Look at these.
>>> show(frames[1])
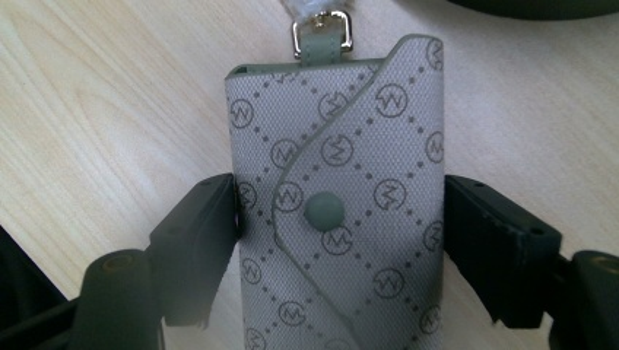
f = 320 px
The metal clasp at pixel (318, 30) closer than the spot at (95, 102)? yes
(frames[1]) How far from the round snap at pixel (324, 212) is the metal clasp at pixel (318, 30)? 5.6 centimetres
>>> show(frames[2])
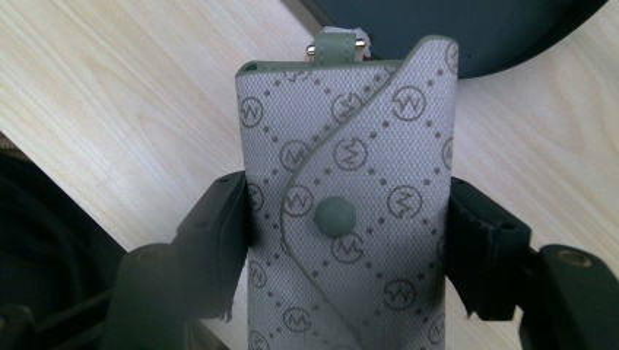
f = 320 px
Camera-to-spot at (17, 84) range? 18.6 centimetres
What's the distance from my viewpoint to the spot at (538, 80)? 17.1 centimetres
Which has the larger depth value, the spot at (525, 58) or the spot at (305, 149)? the spot at (525, 58)
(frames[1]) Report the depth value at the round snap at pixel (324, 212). 8.5 centimetres
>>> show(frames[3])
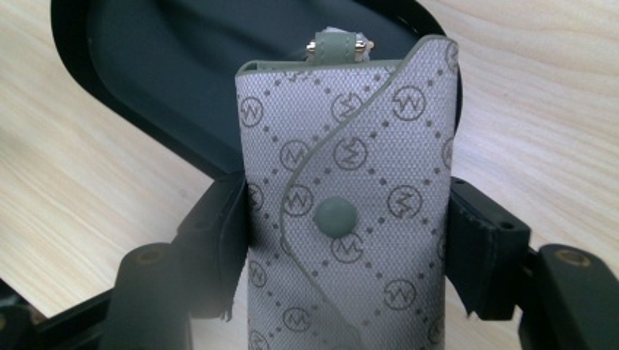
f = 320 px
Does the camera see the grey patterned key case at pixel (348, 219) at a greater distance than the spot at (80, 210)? no
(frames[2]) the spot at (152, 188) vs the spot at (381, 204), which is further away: the spot at (152, 188)
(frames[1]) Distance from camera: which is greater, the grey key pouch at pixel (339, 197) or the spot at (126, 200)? the spot at (126, 200)
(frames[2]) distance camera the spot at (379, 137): 7.5 centimetres
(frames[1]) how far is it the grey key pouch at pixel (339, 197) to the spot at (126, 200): 9.2 centimetres
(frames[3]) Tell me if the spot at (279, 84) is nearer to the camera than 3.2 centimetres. no
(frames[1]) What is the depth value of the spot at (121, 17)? 11.7 centimetres
